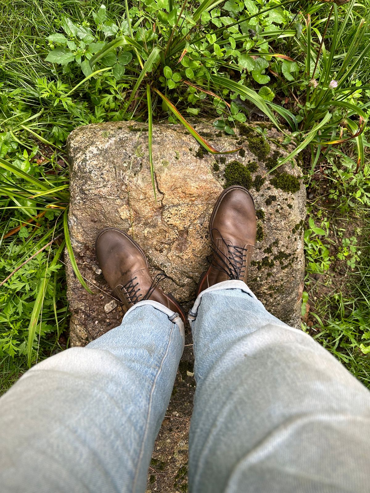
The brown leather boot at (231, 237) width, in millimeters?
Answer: 105
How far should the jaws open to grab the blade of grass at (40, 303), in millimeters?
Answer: 17
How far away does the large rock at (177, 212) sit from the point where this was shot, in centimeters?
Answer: 78.1
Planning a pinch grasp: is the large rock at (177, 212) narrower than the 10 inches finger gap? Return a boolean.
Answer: False
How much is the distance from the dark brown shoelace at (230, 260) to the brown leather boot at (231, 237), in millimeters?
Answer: 55
